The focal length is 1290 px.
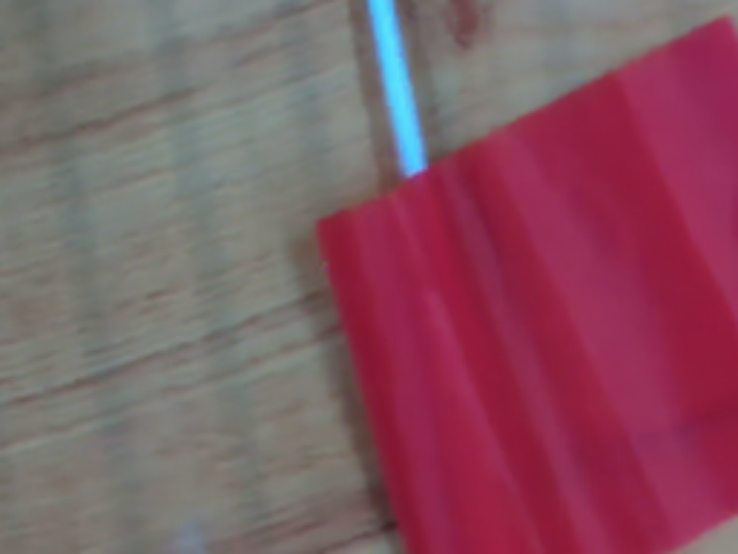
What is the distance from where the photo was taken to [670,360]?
420 mm

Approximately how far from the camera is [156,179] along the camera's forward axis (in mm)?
409

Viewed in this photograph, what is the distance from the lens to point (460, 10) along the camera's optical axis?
41.8cm

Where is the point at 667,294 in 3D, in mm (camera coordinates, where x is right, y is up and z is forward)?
(91, -6, 420)

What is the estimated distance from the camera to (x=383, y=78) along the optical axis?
41.6 centimetres

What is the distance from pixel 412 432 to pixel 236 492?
0.192ft

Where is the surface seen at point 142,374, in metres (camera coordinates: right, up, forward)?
(-0.072, -0.031, 0.408)

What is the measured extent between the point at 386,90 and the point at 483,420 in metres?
0.108

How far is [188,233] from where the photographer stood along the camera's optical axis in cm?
40.9

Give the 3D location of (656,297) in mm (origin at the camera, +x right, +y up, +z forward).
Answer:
(88, -6, 420)

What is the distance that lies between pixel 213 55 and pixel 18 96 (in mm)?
64

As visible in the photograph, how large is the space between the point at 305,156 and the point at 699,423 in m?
0.147

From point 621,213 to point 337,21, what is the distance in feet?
0.350

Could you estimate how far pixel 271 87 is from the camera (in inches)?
16.24

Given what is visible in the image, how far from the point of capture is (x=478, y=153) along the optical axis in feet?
1.363

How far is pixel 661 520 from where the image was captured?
0.419m

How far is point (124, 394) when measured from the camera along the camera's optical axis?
0.407m

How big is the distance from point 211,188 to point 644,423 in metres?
0.153
